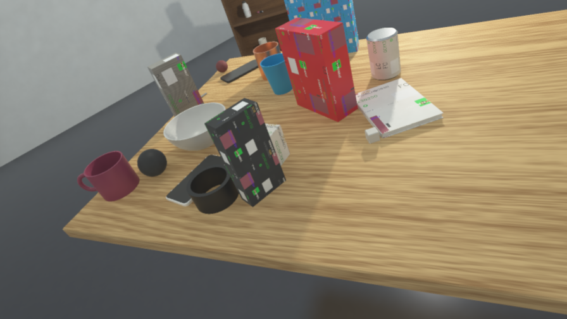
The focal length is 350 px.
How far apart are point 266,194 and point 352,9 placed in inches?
26.09

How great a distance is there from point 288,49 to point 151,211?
1.538 ft

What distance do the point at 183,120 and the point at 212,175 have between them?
0.274 metres

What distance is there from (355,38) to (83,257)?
6.145 feet

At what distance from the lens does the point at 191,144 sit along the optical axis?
817 millimetres

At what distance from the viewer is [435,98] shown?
765 millimetres

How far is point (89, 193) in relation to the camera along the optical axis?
2.489m

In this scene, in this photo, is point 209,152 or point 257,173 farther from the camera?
point 209,152

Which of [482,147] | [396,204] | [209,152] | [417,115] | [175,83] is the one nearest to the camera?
[396,204]

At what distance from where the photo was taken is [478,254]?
0.460 m

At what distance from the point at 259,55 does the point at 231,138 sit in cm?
54.7

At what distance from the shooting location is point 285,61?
2.757 ft

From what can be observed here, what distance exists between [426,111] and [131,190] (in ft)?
2.233

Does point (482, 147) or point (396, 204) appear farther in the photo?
point (482, 147)

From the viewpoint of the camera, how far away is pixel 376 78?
0.894m

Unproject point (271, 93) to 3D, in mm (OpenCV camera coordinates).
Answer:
(-36, -193, 1017)

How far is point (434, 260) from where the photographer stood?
47.1 cm

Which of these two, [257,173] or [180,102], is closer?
[257,173]

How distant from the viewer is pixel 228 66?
130.0 cm

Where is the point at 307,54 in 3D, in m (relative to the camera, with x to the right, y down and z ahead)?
(0.052, -0.226, 0.745)

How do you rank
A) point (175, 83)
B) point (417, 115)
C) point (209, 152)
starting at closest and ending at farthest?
1. point (417, 115)
2. point (209, 152)
3. point (175, 83)

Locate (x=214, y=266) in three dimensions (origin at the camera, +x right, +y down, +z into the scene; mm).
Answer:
(-325, 508, 1645)

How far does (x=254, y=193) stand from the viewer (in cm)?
64.7
